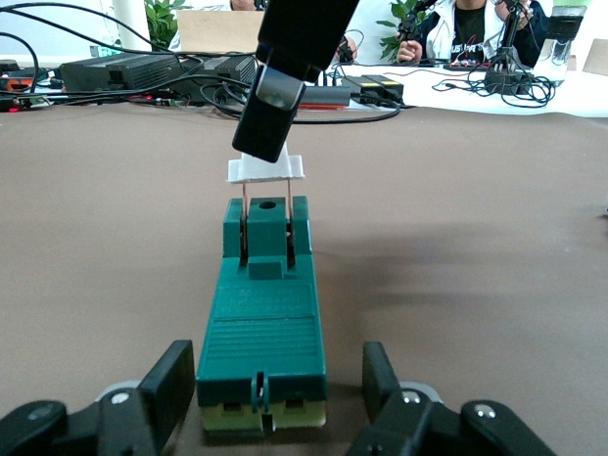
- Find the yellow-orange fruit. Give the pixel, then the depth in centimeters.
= not visible
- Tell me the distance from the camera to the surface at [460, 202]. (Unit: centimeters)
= 31.0
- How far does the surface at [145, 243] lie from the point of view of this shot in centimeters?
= 25.0
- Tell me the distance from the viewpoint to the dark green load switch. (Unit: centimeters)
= 14.4
